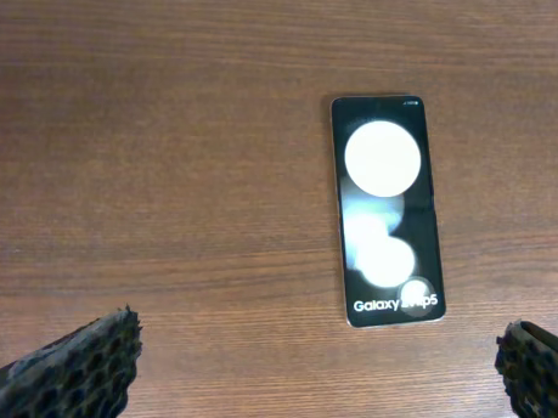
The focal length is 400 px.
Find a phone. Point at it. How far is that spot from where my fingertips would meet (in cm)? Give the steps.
Where the fingertips would meet: at (323, 339), depth: about 9.5 cm
Phone: at (393, 272), depth: about 27.6 cm
Ahead = object depth - fingertip depth = 27.6 - 9.5 = 18.1 cm
Right of the fingertips: about 4.7 cm
Down from the fingertips: about 1.7 cm
Total distance = sqrt(ahead^2 + right^2 + down^2) = sqrt(18.1^2 + 4.7^2 + 1.7^2) = 18.8 cm
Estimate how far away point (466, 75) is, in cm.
31.1
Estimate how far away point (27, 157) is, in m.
0.268
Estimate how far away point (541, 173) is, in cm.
30.5
